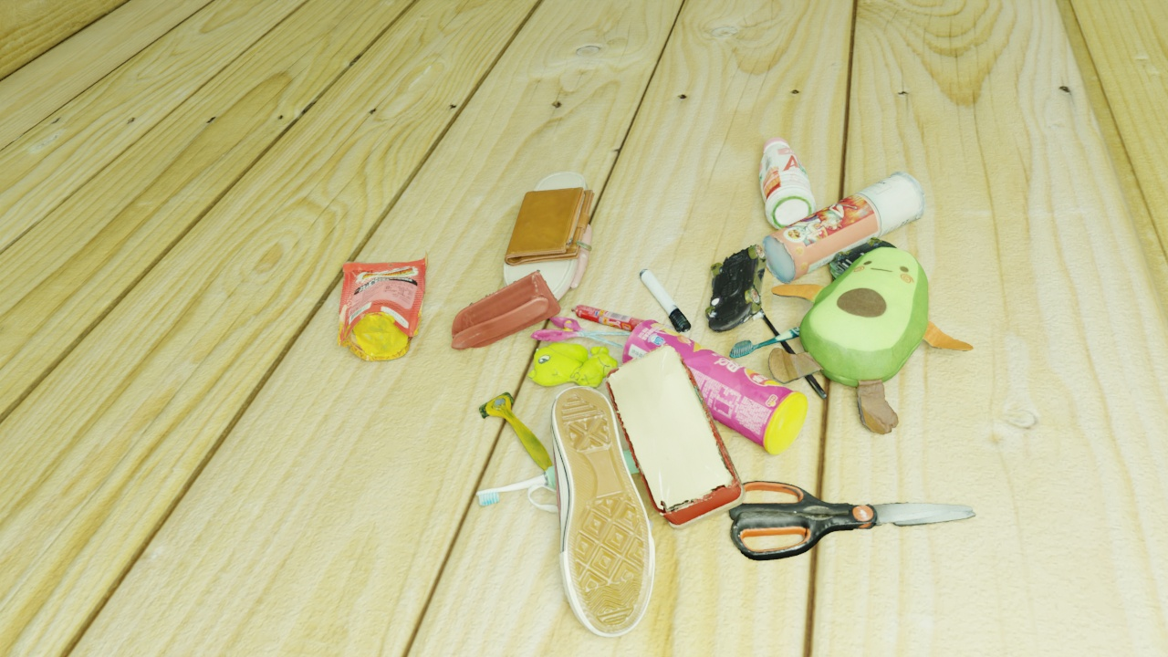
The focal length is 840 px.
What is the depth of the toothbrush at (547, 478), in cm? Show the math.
Edge pixels: (476, 495), (634, 460)
Actual span across the line of sight ≈ 17.3 cm
Span in pixels = √((634 − 476)² + (495 − 460)²) = 162 px
Distance from the camera = focal length × actual span / span in pixels = 840 × 17.3 / 162 = 89.7 cm
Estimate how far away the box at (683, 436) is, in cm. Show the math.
Edge pixels: (638, 358), (706, 516)
Actual span across the line of sight ≈ 17.2 cm
Span in pixels = √((706 − 638)² + (516 − 358)²) = 172 px
Distance from the camera = focal length × actual span / span in pixels = 840 × 17.2 / 172 = 84.0 cm
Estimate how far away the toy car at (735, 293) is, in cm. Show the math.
Edge pixels: (737, 251), (732, 329)
Actual span across the line of sight ≈ 9.7 cm
Span in pixels = √((737 − 732)² + (329 − 251)²) = 78 px
Distance from the camera = focal length × actual span / span in pixels = 840 × 9.7 / 78 = 104.5 cm
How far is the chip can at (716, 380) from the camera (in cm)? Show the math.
Edge pixels: (624, 343), (800, 431)
Actual span across the line of sight ≈ 21.8 cm
Span in pixels = √((800 − 624)² + (431 − 343)²) = 197 px
Distance from the camera = focal length × actual span / span in pixels = 840 × 21.8 / 197 = 93.0 cm
